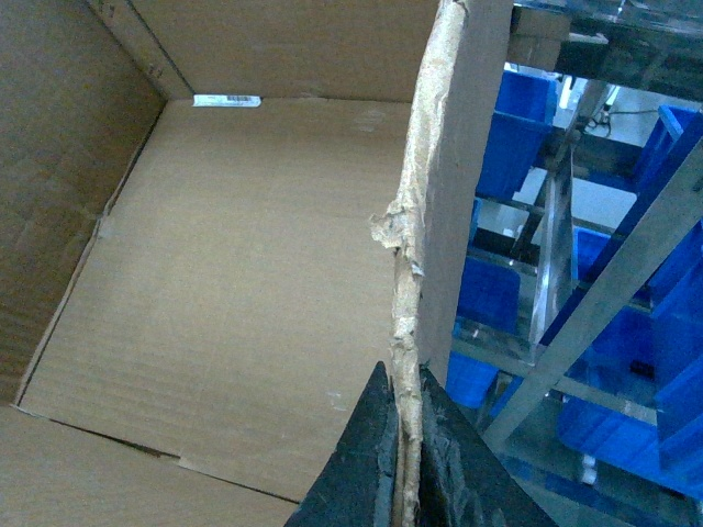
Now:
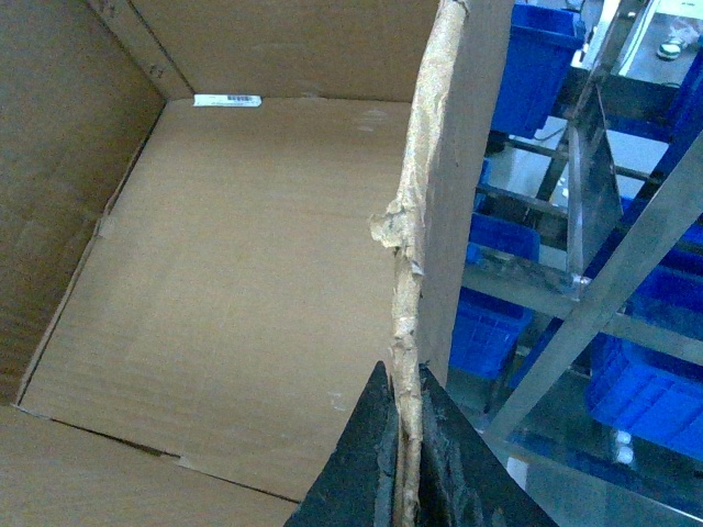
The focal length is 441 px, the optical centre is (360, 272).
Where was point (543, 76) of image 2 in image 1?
[519, 147]
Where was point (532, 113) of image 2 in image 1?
[511, 179]
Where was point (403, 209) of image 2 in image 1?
moved
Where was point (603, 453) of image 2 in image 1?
[570, 475]
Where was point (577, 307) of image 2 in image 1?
[532, 371]
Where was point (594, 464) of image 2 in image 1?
[562, 485]
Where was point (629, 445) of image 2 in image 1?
[594, 467]
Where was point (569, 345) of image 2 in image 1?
[530, 395]
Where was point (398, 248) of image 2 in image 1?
moved
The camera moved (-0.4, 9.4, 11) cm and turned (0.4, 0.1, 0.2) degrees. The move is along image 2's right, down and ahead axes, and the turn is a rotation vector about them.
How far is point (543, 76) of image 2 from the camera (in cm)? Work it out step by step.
Same point in image 1: (519, 147)
Lens distortion: small
Corrected for the turn = (519, 147) rotated by (-0.4, -0.1, -0.2) degrees = (517, 150)
Disparity in y = 150 − 76 = 74 px
Pixels from centre = 150 − 272 = -122 px
Depth = (focal length × move down − pixels from centre × move ahead) / disparity = (441 × 9.4 − (-122) × 11) / 74 = (4145.4 − (-1342)) / 74 = 5487.4 / 74 = 74.2 cm
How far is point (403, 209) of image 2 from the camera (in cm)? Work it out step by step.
Same point in image 1: it moved, so can't triangulate
Depth ≈ 9.2 cm
